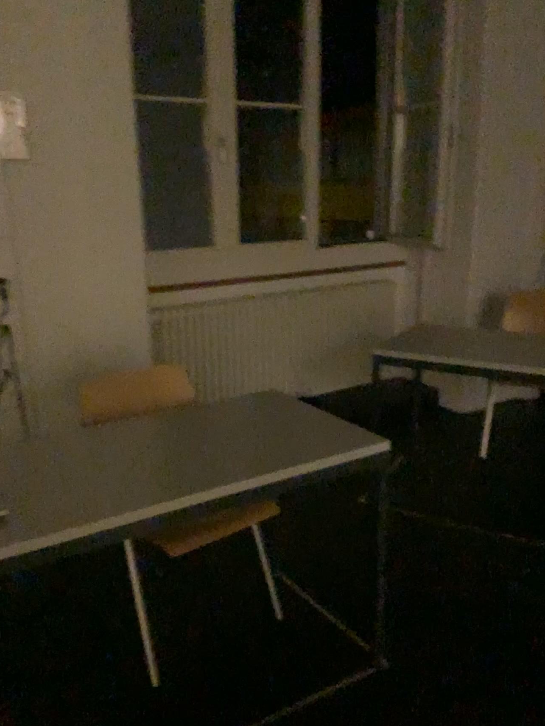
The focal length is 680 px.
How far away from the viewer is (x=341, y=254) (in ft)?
13.6

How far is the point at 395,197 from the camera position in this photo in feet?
14.2

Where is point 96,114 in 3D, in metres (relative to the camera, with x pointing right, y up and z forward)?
(-0.68, 0.97, 2.66)

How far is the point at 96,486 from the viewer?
1.63 metres

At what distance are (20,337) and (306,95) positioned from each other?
2165 millimetres

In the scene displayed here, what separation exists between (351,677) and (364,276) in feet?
8.77

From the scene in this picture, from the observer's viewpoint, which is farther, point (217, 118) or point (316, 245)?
point (316, 245)

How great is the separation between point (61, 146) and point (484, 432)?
272cm

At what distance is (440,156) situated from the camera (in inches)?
157

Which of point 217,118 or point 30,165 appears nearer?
point 30,165

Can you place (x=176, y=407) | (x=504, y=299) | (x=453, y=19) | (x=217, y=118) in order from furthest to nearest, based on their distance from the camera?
(x=504, y=299), (x=453, y=19), (x=217, y=118), (x=176, y=407)

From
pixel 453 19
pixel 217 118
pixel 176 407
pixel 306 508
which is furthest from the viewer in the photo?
pixel 453 19

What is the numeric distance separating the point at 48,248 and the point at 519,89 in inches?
115

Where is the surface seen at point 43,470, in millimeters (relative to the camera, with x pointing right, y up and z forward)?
(-581, -273, 1720)

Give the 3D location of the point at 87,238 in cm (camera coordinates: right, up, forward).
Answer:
(-75, 50, 274)

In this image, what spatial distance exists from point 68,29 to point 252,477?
1.89m

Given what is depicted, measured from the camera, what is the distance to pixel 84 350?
282 cm

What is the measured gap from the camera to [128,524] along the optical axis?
1530mm

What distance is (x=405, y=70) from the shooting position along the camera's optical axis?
4.12 meters

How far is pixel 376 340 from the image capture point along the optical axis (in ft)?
13.8

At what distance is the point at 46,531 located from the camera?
1437 mm

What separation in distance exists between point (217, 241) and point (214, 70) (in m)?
0.86

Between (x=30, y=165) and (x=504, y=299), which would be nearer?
(x=30, y=165)
